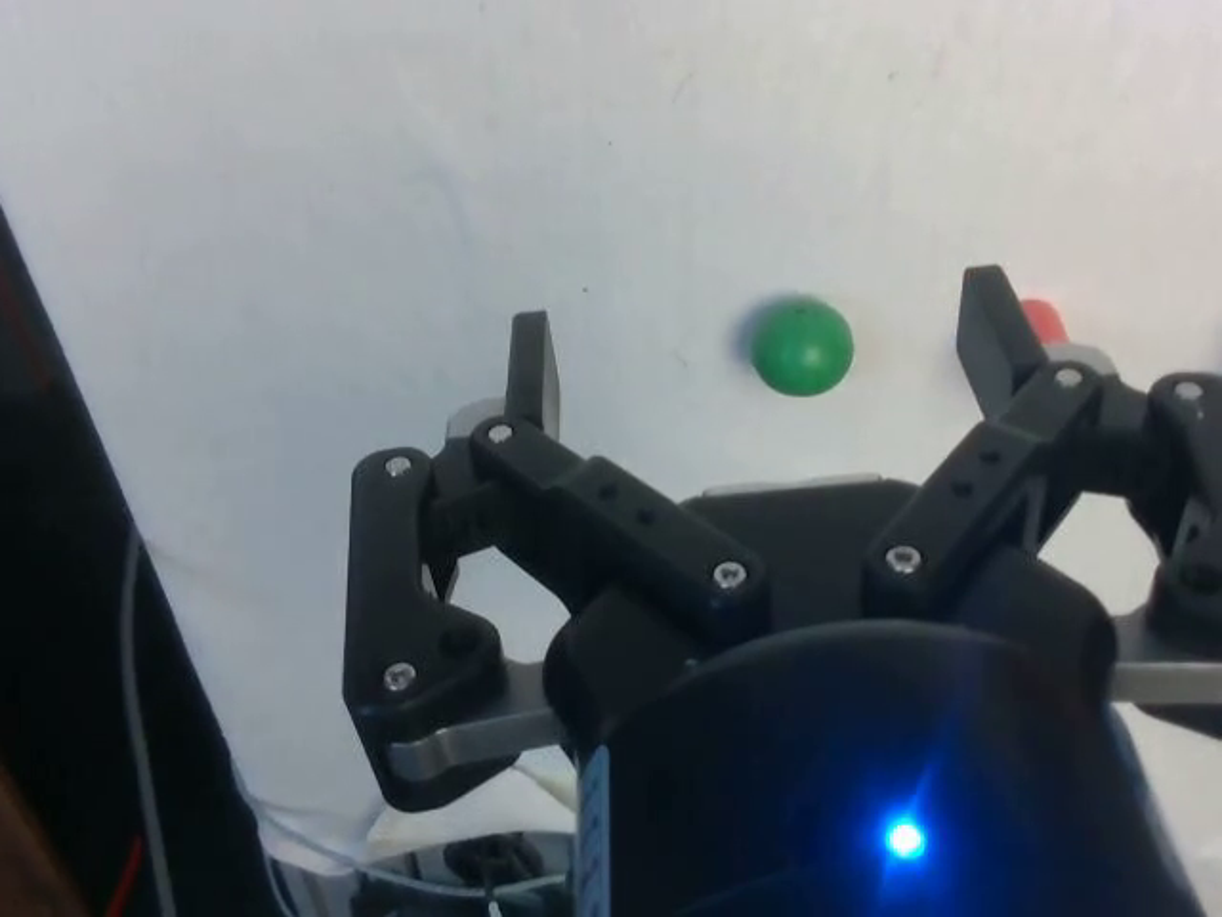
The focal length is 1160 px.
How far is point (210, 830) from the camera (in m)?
1.21
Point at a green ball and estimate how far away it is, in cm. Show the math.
Pixel: (802, 348)
Endpoints: (753, 345), (852, 345)
Span in the image = 852 - 753 = 99 px
Real span: about 4.2 cm
Depth = focal length * real span / span in the image = 1160 * 4.2 / 99 = 49.2 cm
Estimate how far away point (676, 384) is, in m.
0.56
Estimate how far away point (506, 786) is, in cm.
76.0
